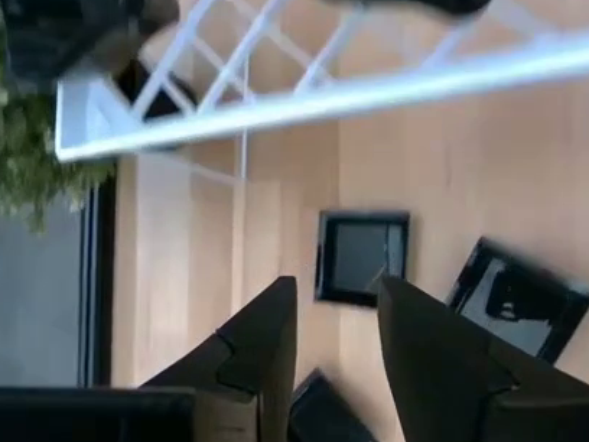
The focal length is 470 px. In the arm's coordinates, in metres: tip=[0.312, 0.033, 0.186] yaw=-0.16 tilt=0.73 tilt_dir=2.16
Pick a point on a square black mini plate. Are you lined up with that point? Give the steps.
Square black mini plate: pixel (361, 236)
Going straight down, the gripper lands at: (473, 298)
Gap right in the image ≈ -0.065 m
Gap up in the image ≈ 0.040 m
Image right, in the arm's axes = (cos(yaw), sin(yaw)) = (cos(-0.16), sin(-0.16)) = (0.987, -0.159)
Image up, in the arm's axes = (-sin(yaw), cos(yaw)) = (0.159, 0.987)
Move = gap right × image right + gap up × image up = -0.065 × (0.987, -0.159) + 0.040 × (0.159, 0.987) = (-0.058, 0.050) m
Goal = tip + move = (0.312, 0.033) + (-0.058, 0.050) = (0.254, 0.083) m
Distance to move = √((-0.058)² + 0.050²) = 0.077 m
Lined up (within 0.02 m)? 0.077 ≥ 0.02, so no
